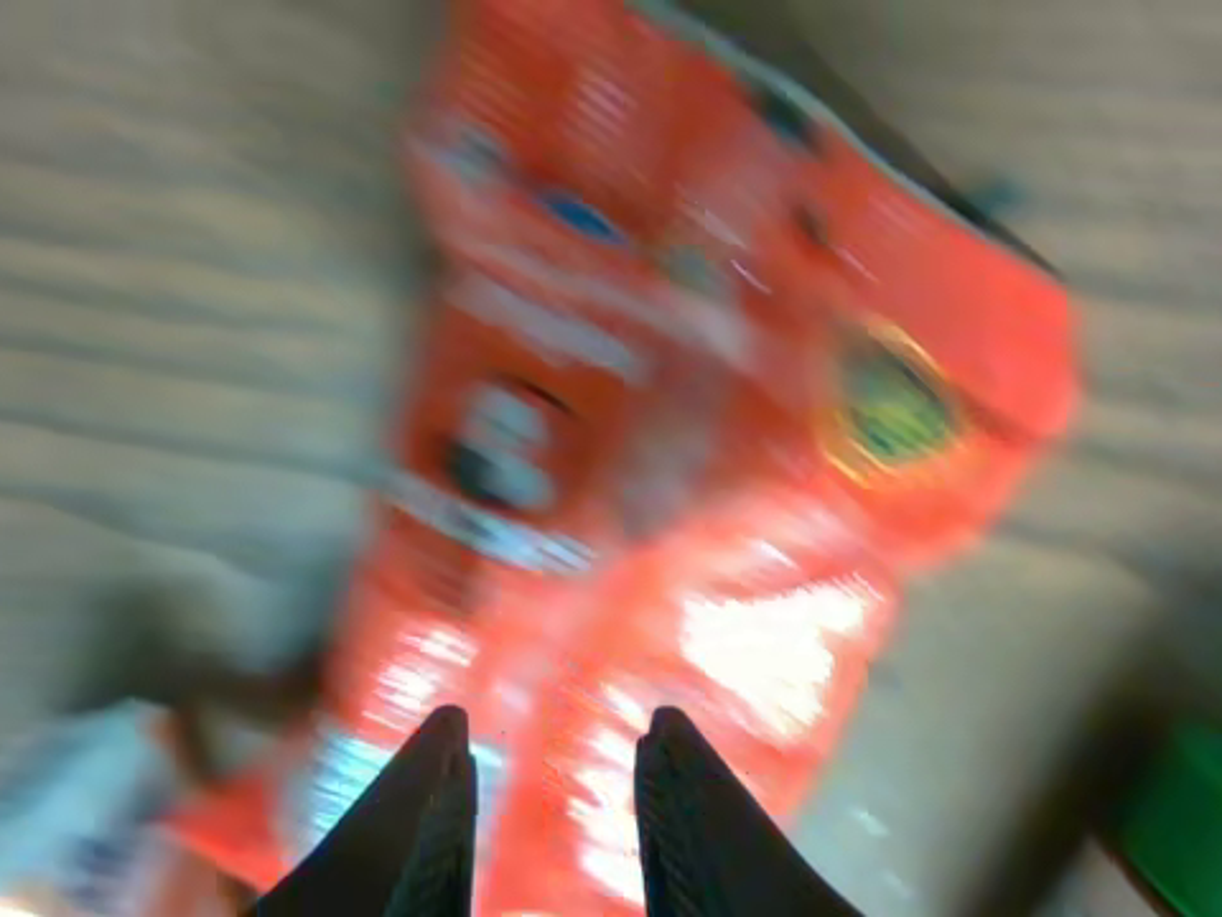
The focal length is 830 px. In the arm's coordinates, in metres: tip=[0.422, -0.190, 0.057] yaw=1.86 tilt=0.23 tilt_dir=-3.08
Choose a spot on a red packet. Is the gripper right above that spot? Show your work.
Red packet: at (696, 434)
Where the gripper would land: (527, 590)
Gap right in the image: about 0.027 m
Gap up in the image: about 0.027 m
Image right, in the arm's axes = (cos(yaw), sin(yaw)) = (cos(1.86), sin(1.86)) = (-0.285, 0.958)
Image up, in the arm's axes = (-sin(yaw), cos(yaw)) = (-0.958, -0.285)
Move = gap right * image right + gap up * image up = 0.027 * (-0.285, 0.958) + 0.027 * (-0.958, -0.285) = (-0.034, 0.018) m
Goal = tip + move = (0.422, -0.190) + (-0.034, 0.018) = (0.388, -0.172) m
Length of the move = sqrt((-0.034)^2 + 0.018^2) = 0.038 m
Lined up (within 0.02 m)? 0.038 >= 0.02, so no
